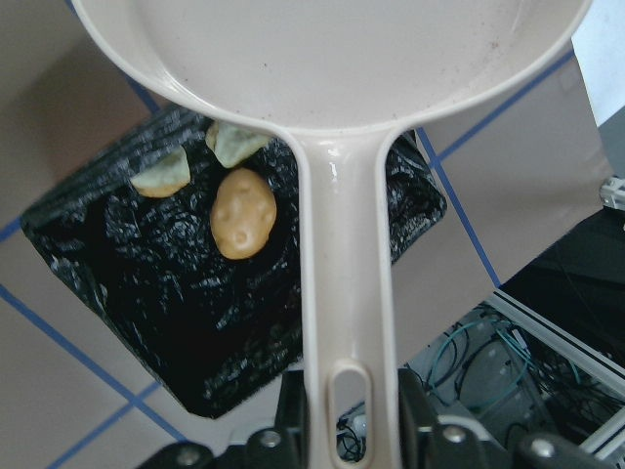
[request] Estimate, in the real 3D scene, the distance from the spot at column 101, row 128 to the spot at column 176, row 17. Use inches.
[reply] 10.8
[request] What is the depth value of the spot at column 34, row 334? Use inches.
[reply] 19.4
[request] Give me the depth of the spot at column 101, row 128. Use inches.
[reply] 17.6
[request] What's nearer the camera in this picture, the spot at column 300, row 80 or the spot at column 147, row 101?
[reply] spot at column 300, row 80
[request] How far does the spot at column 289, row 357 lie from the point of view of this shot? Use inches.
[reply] 19.5
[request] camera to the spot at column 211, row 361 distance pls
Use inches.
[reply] 18.7
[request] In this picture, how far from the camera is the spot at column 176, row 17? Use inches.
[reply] 8.5
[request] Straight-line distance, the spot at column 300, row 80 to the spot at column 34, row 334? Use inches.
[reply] 17.4
